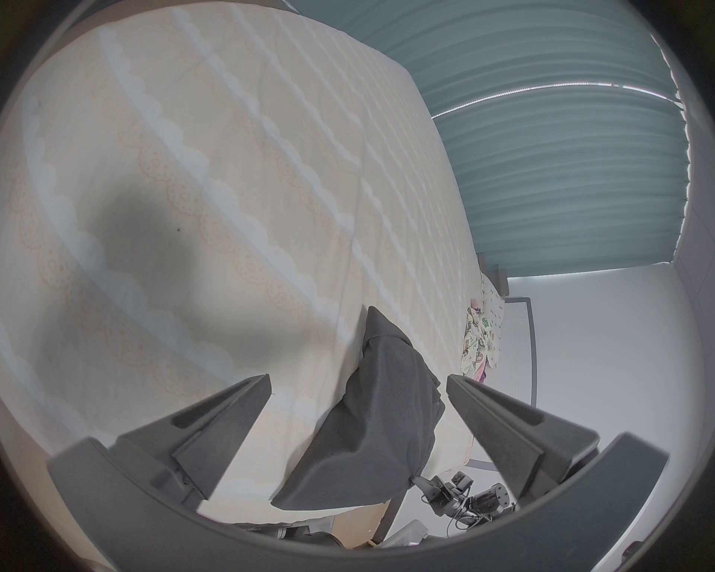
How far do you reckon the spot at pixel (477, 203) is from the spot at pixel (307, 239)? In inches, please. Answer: 69.5
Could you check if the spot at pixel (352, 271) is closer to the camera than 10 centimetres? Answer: No
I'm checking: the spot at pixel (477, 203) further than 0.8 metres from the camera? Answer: Yes
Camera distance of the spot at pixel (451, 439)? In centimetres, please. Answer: 55.5
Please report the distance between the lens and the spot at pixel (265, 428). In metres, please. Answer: 0.105
